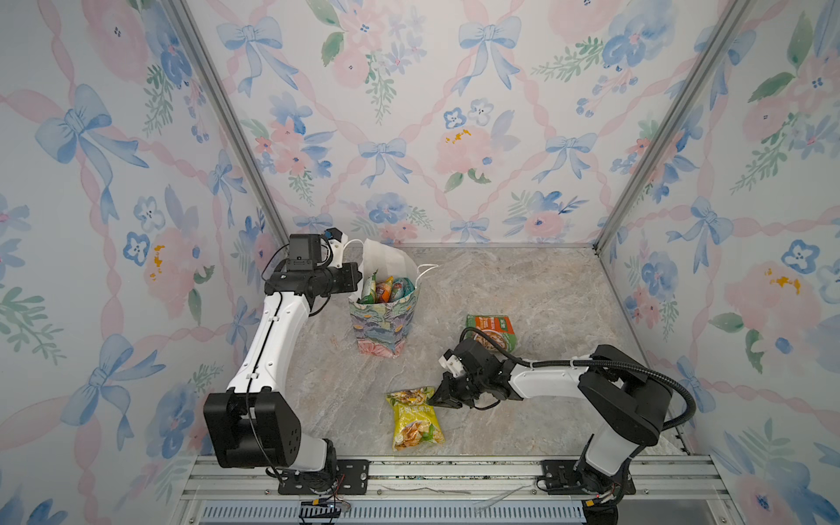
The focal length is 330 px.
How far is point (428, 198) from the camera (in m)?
1.116
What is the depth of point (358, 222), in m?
1.186
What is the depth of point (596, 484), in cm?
64.5
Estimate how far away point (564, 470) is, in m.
0.759
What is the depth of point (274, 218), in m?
1.132
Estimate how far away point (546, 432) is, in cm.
82.1
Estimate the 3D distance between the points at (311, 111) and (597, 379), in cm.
92.6
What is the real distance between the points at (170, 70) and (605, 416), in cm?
107.0
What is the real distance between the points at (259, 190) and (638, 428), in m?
1.121
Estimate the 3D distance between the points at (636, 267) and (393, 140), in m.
0.873
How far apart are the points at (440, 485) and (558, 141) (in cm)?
97.3
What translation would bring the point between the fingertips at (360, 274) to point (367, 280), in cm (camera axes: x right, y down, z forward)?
0.8, 1.3, 5.6
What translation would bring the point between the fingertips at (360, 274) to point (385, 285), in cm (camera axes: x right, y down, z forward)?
5.3, 2.9, 7.4
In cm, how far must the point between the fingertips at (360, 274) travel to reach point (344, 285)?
10.5
